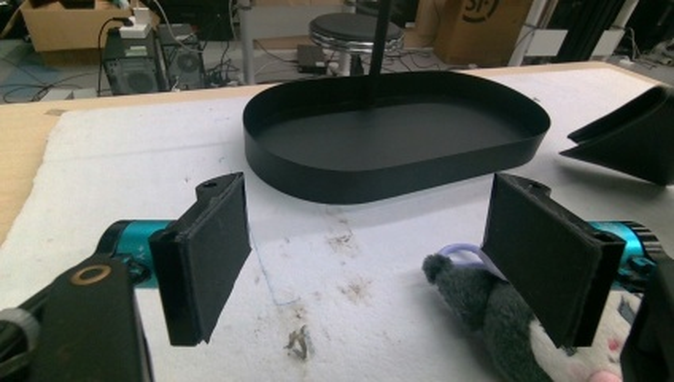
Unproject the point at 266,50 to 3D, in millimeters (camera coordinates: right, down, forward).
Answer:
(-484, -959, 2343)

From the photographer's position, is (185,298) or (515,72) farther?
(515,72)

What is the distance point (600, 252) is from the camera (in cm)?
6.7

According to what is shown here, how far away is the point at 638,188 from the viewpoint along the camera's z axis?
11.97 inches

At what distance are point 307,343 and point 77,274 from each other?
0.127 m

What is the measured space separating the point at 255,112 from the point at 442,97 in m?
0.224

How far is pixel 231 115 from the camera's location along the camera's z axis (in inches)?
13.42

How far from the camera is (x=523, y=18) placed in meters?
2.324

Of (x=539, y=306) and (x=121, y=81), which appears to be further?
(x=121, y=81)

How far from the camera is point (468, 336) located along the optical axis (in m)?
0.179

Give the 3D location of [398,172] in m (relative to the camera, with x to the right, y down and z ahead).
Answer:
(0.043, -0.013, 0.246)

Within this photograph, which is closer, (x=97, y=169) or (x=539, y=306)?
(x=539, y=306)

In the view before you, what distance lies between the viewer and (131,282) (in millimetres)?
61

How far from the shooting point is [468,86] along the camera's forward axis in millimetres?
402

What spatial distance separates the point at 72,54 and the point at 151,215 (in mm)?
2297

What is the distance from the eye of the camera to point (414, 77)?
0.386 meters

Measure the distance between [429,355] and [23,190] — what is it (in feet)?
0.965

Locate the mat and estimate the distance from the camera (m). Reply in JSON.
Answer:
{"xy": [120, 159], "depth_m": 0.271}
